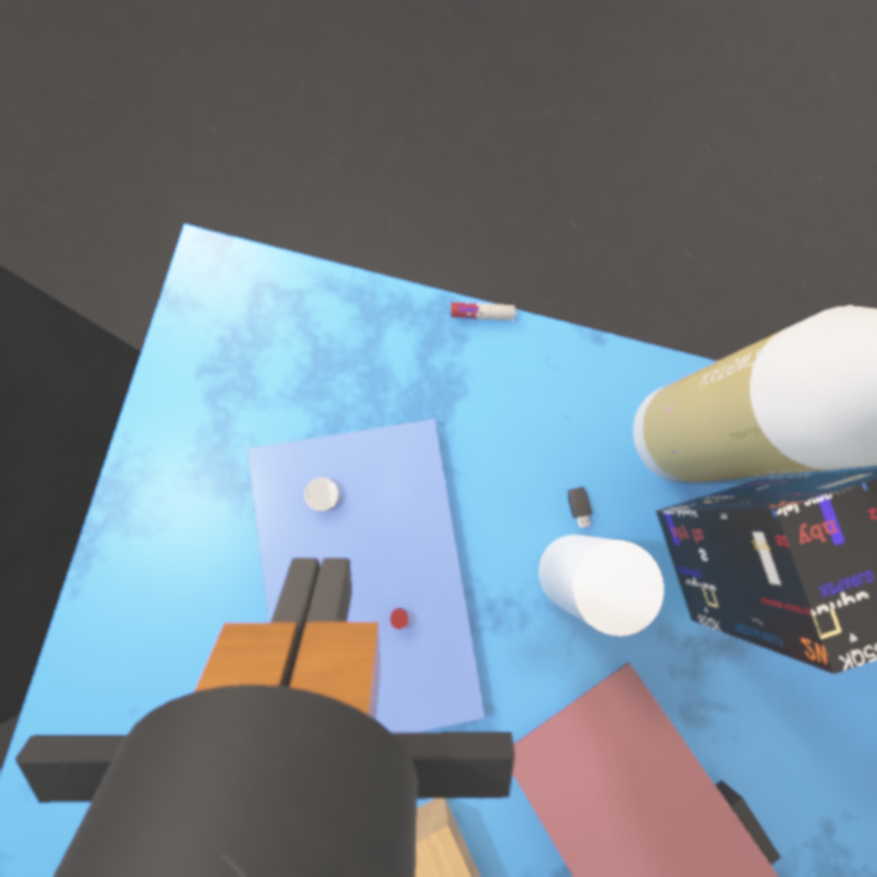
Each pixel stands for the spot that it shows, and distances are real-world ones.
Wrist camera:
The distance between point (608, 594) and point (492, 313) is 0.19 metres.
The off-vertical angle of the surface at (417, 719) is 90 degrees.
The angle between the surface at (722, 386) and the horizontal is 90 degrees.
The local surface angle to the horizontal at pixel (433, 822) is 90 degrees.
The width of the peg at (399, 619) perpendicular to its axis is 0.01 metres.
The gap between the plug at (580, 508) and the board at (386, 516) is 0.08 metres.
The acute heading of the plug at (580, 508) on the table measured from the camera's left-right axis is 77 degrees.
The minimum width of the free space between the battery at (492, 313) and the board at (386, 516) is 0.07 metres.
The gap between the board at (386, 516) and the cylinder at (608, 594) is 0.05 metres.
